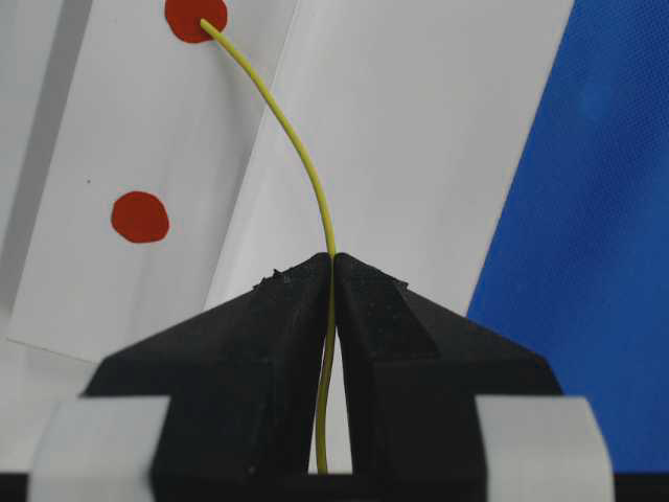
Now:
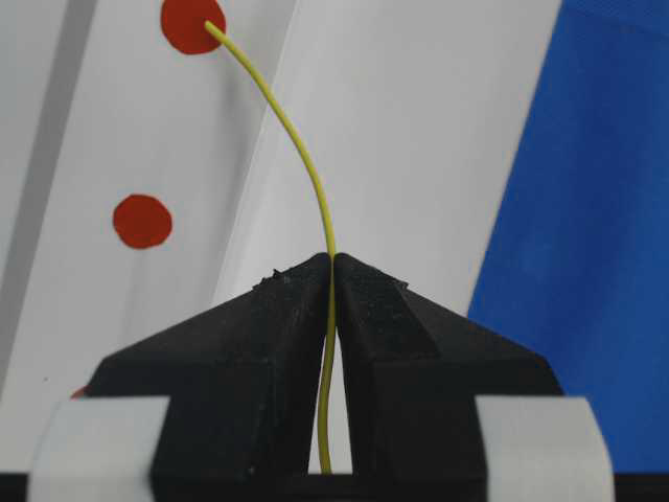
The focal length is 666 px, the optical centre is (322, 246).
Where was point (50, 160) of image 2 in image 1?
out of view
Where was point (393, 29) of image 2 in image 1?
out of view
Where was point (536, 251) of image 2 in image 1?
[591, 93]
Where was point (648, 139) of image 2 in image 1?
out of view
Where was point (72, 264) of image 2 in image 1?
[120, 57]
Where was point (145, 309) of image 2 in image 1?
[194, 110]
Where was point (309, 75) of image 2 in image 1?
out of view
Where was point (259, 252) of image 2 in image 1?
[309, 74]
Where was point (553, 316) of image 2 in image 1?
[605, 163]
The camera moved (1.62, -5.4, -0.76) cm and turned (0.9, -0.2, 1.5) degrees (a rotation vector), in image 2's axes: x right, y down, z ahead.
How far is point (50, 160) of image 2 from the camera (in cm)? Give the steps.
In image 1: out of view, so can't triangulate
Depth by eye ~ 19.2 cm
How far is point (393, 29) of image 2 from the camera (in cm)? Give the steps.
In image 1: out of view, so can't triangulate
Depth by eye ~ 21.5 cm
